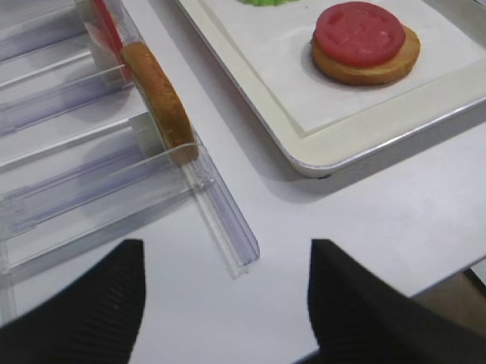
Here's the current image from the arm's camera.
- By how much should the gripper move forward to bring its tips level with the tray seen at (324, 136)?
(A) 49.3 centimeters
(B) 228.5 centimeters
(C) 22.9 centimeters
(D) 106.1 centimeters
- (C) 22.9 centimeters
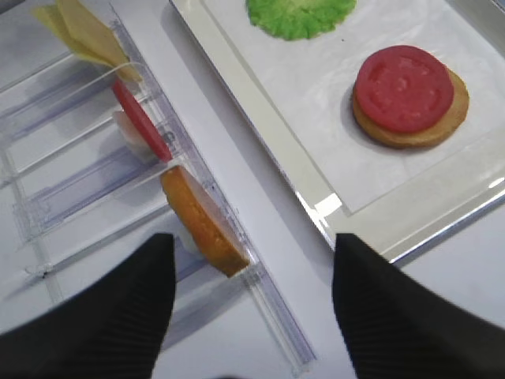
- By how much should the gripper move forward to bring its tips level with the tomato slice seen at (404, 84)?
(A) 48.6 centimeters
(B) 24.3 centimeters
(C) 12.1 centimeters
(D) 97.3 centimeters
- (B) 24.3 centimeters
